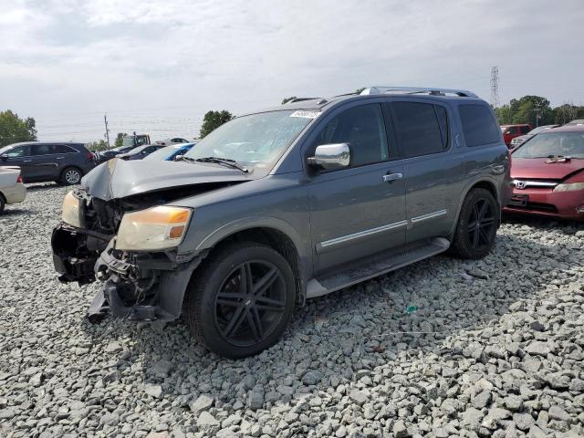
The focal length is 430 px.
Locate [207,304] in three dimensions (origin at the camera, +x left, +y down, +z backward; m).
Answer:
(0.55, 0.56, -2.84)

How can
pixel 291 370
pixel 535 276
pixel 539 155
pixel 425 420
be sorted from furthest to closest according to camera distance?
pixel 539 155 → pixel 535 276 → pixel 291 370 → pixel 425 420

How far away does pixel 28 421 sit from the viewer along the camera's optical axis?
8.43 feet

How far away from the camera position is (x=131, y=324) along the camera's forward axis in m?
3.68

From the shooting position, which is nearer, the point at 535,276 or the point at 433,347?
the point at 433,347

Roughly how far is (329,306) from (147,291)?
1.69 metres

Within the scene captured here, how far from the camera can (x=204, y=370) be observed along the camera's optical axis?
3.00m

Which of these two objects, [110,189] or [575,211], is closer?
[110,189]

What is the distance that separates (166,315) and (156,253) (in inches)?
15.9

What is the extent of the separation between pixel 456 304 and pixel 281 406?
1.97 meters

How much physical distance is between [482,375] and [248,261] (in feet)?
5.50

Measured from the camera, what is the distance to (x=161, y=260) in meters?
2.76

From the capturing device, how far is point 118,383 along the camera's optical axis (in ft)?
9.58

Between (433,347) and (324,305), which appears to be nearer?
(433,347)

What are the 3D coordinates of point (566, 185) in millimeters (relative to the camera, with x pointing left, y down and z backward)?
(-3775, -459, -5980)

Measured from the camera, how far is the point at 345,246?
11.8 ft

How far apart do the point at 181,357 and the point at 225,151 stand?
1740mm

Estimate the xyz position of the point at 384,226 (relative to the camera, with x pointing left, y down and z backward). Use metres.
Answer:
(-0.82, 0.07, -3.86)

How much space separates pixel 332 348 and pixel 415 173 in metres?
1.85

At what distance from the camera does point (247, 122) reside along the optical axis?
411 centimetres

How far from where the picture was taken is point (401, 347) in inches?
124

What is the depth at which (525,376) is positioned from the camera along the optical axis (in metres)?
2.71

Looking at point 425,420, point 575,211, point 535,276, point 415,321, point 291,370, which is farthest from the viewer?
point 575,211
